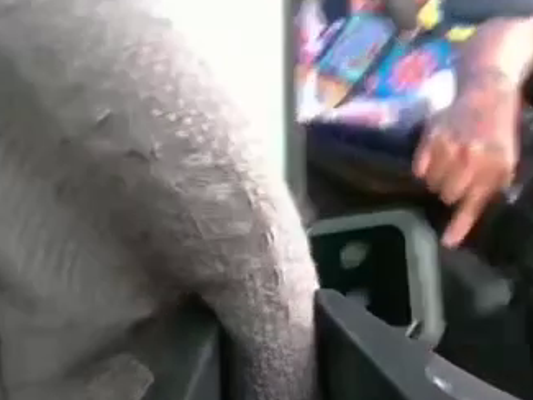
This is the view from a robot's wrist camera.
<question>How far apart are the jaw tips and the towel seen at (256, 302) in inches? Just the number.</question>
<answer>1.0</answer>
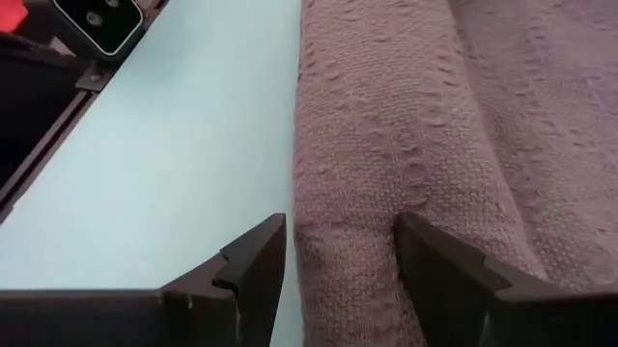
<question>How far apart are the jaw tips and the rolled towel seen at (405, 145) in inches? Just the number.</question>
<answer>1.5</answer>
